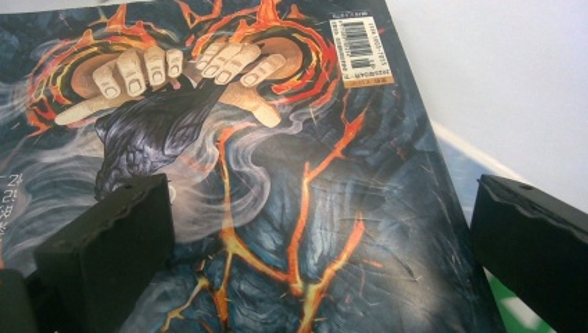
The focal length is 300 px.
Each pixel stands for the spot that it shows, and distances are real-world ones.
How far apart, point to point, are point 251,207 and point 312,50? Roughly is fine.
7 cm
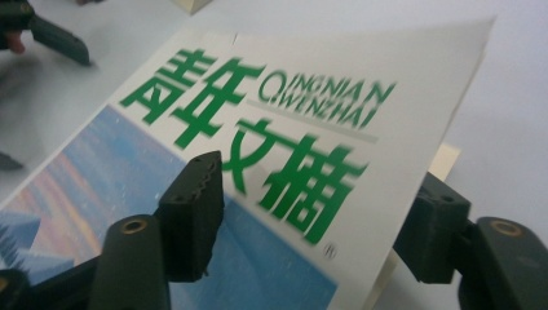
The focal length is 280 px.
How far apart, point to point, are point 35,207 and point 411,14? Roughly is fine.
26 cm
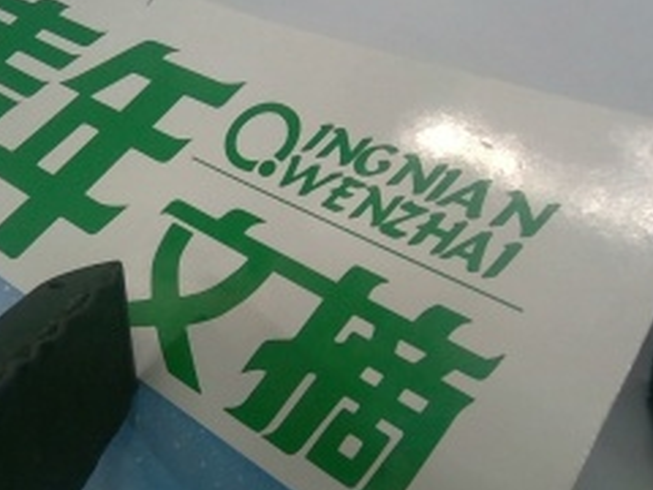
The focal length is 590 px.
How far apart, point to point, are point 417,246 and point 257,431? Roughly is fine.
4 cm
